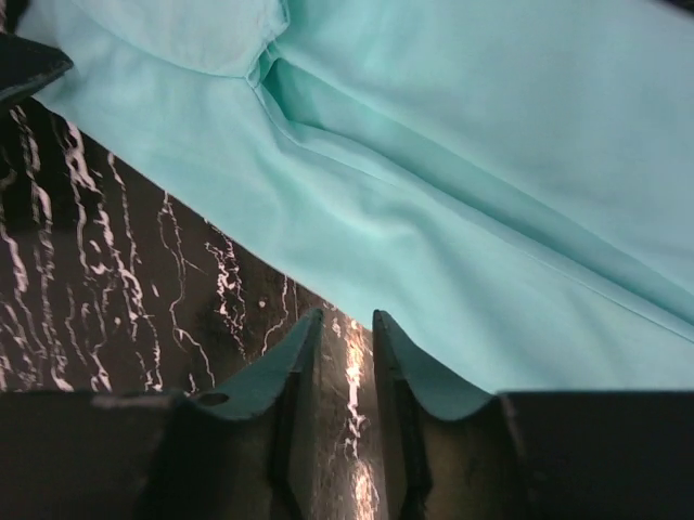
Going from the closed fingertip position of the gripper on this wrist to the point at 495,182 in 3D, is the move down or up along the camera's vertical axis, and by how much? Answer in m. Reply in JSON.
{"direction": "up", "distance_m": 0.065}

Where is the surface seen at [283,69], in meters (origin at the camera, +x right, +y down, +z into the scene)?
(-0.042, -0.120, 0.260)

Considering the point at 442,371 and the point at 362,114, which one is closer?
the point at 442,371

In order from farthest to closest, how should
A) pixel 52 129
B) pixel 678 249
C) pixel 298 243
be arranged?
pixel 52 129, pixel 298 243, pixel 678 249

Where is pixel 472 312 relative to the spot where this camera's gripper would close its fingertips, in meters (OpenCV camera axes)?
(0.075, 0.010, 0.110)

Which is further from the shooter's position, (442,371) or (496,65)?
(496,65)

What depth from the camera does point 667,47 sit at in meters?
0.198

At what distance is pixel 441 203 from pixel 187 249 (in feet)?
0.647

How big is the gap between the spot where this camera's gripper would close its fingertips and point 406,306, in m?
0.127

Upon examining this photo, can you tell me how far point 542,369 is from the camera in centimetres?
25.3

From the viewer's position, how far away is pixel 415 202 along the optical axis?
25.5 centimetres

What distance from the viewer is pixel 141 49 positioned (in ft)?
0.949

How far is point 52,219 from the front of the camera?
14.61 inches

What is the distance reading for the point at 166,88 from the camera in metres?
0.289

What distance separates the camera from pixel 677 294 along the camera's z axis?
0.221 m

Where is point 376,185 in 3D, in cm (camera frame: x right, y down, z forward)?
(1.6, -4.8, 26.1)

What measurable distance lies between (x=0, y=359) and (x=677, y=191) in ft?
1.999

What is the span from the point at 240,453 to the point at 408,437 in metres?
0.034

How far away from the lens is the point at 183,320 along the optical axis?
13.62 inches

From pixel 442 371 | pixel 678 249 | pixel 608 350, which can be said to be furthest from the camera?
pixel 608 350

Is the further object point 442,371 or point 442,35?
point 442,35

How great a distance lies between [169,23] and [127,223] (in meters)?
0.154

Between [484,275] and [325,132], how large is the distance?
5.10 inches

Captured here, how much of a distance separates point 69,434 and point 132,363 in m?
0.398

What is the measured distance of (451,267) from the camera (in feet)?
0.839

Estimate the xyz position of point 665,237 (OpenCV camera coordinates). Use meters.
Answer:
(0.161, -0.014, 0.216)

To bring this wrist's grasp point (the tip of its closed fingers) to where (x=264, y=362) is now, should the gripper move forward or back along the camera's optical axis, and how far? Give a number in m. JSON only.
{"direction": "back", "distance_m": 0.052}
